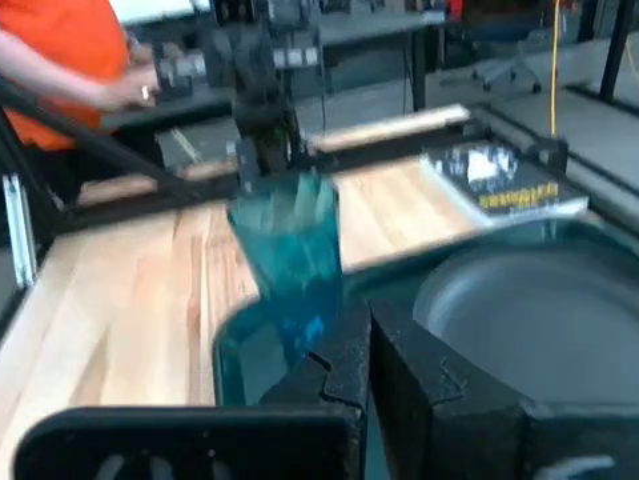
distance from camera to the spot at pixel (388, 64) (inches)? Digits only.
133.3
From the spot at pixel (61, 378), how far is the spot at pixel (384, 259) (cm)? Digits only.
36.0
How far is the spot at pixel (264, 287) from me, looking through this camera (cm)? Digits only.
37.3
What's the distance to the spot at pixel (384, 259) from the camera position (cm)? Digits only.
49.5
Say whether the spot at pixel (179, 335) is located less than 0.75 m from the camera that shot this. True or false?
True
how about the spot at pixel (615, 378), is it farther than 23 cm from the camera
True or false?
True
